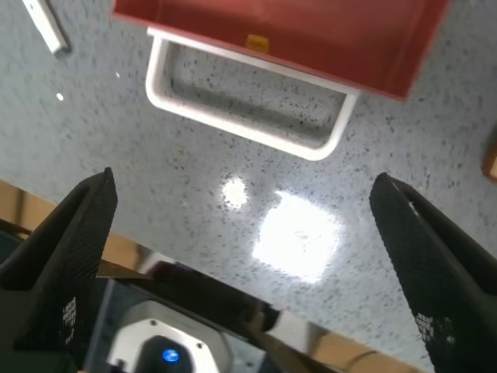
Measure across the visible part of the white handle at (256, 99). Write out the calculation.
Physical size: about 14.8 cm
Edge pixels: (148, 65), (344, 128)
Size in pixels = sqrt((344 - 148)^2 + (128 - 65)^2) = 206 px
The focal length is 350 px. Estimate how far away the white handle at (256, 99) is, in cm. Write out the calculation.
Depth = focal length * physical size / size in pixels = 350 * 14.8 / 206 = 25.1 cm
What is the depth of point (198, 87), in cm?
29.4
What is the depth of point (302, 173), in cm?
28.8
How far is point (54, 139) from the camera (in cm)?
34.9
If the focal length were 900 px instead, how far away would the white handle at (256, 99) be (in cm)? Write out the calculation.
Depth = focal length * physical size / size in pixels = 900 * 14.8 / 206 = 64.7 cm
